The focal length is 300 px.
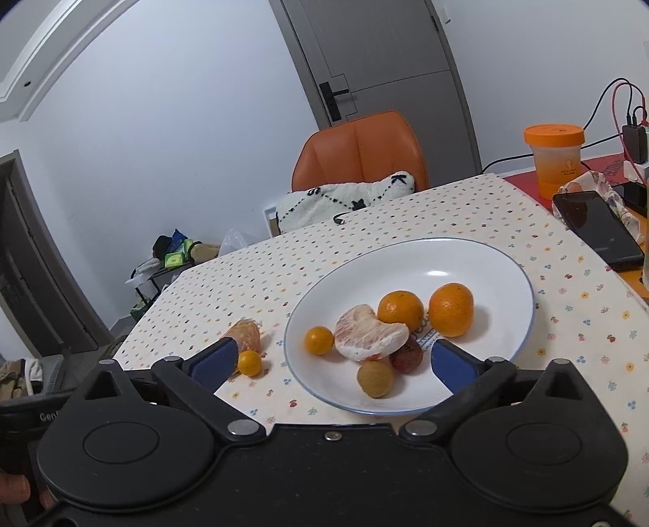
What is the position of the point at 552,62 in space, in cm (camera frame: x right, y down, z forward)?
(70.0, -65.6, 60.4)

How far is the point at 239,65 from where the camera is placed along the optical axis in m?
1.391

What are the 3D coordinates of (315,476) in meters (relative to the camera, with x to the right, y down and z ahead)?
(-0.003, 0.036, 0.044)

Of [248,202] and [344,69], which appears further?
[248,202]

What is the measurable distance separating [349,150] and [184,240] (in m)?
1.356

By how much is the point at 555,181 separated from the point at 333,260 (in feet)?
1.149

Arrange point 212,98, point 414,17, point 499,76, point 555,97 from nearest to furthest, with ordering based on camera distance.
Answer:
point 555,97 < point 499,76 < point 414,17 < point 212,98

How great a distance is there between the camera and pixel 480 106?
1.293 m

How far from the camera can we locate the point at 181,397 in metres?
0.065

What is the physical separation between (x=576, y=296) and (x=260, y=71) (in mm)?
1772

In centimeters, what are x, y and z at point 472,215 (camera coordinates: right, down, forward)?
(19.8, -7.4, 39.8)

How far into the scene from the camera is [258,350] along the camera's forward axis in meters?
0.300

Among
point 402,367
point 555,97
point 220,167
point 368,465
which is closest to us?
point 368,465

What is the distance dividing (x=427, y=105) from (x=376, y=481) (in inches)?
70.64

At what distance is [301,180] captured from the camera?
99.3 centimetres

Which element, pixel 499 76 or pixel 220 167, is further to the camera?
pixel 220 167

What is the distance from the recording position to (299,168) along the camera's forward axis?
1.001 meters

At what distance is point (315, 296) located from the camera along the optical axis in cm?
29.3

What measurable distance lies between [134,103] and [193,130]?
1.742ft

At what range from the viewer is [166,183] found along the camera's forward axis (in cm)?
172.9

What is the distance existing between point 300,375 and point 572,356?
0.658 feet

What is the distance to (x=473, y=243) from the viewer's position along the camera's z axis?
266mm

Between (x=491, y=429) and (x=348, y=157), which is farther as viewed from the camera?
(x=348, y=157)
